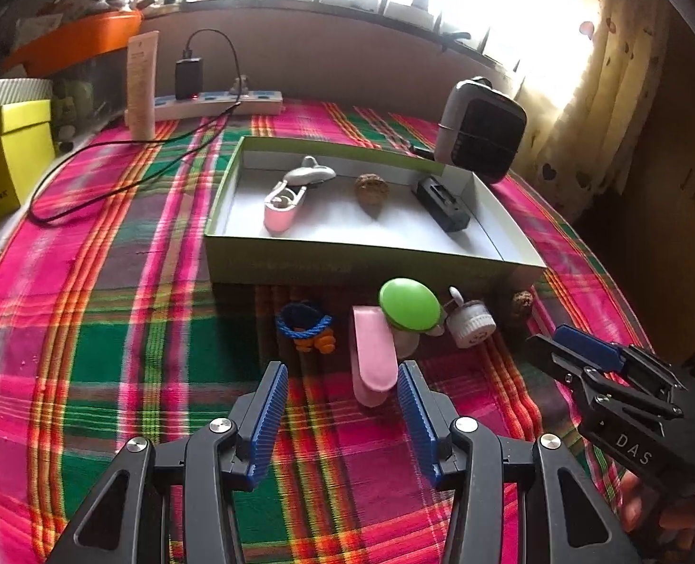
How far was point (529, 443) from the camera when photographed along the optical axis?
0.217ft

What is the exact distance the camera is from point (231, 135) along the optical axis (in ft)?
1.005

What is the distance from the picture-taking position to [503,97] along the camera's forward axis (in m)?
0.281

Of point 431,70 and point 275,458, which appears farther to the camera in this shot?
point 431,70

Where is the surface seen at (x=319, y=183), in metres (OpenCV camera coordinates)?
(-0.023, -0.082, 0.233)

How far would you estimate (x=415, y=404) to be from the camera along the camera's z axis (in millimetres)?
88

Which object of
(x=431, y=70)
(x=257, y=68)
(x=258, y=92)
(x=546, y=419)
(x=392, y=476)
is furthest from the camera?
(x=431, y=70)

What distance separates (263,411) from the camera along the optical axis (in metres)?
0.083

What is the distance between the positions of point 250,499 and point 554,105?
0.955 m

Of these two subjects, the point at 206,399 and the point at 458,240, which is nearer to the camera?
the point at 206,399

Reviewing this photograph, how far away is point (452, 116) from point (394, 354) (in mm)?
314

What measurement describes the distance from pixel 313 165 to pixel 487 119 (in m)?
0.237

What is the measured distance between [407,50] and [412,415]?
0.697 m

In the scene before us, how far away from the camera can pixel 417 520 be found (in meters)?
0.097

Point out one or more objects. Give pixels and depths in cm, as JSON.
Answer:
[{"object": "pink case", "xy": [373, 361], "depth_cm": 12.6}, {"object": "green-lidded jar", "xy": [409, 306], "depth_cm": 14.3}, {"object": "open white box", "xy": [371, 261], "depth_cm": 16.2}]

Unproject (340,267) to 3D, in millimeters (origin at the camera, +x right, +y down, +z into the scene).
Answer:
(-4, -8, 162)

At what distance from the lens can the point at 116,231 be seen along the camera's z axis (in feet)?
0.556

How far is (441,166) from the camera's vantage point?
277mm
